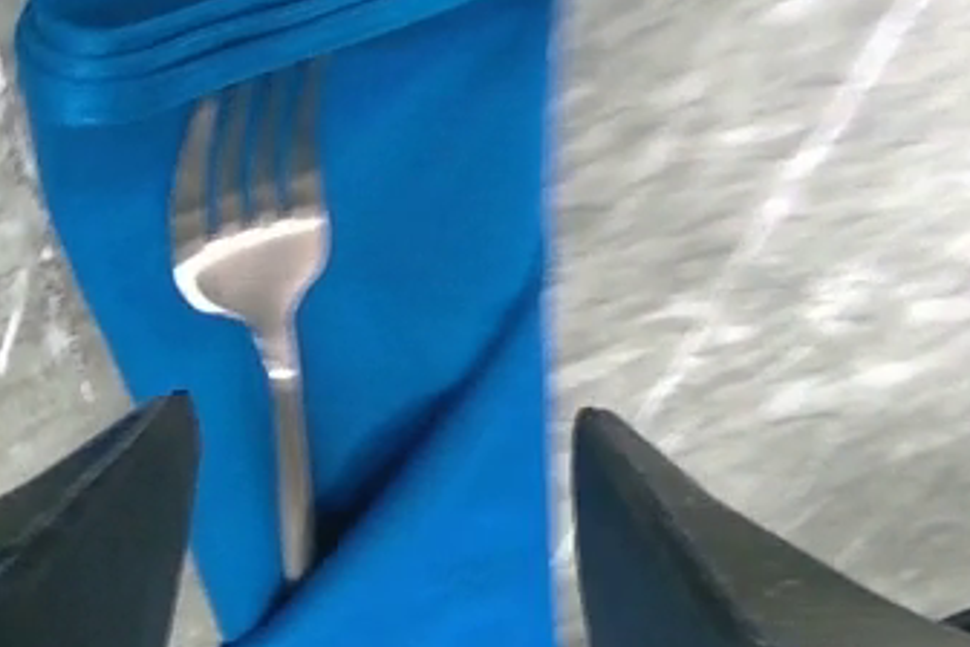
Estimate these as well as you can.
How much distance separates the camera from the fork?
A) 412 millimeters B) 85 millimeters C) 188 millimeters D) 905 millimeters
C
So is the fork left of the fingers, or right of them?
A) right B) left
B
